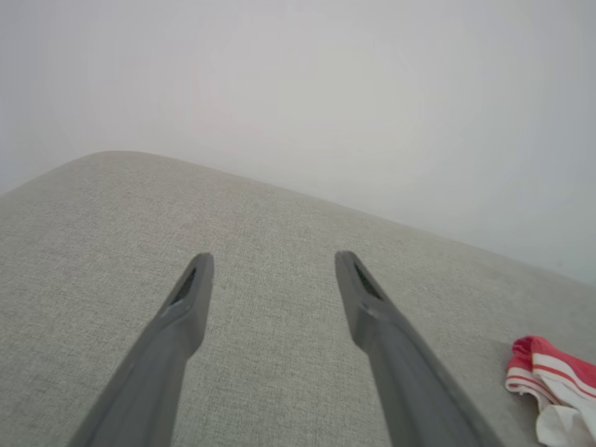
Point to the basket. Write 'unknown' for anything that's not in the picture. unknown
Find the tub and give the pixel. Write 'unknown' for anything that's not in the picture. unknown
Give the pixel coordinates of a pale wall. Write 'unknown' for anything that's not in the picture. (315, 94)
